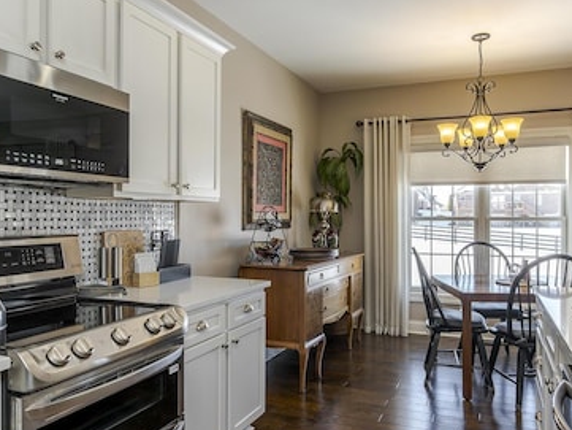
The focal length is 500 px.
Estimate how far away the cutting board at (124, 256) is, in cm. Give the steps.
Edges: (124, 229), (124, 286)
True size ≈ 30.2 cm
Size in the image = 286 − 229 = 57 px
Depth = focal length × true size / size in the image = 500 × 30.2 / 57 = 264.9 cm
